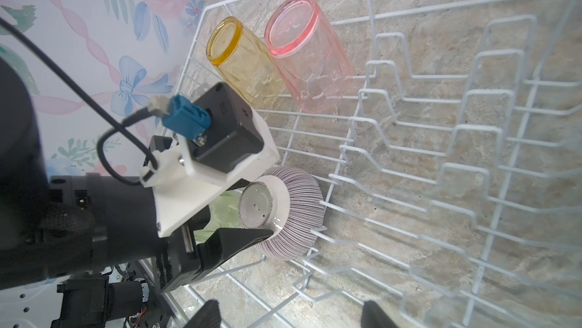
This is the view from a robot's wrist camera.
Query: Which side of the frame should the arm head for if it wants to avoid the blue plug: left or right?
[A] right
[B] left
Result: [A]
Query: If the blue plug were pushed sideways toward the image's nearest edge, would it go left or right?
[A] right
[B] left
Result: [B]
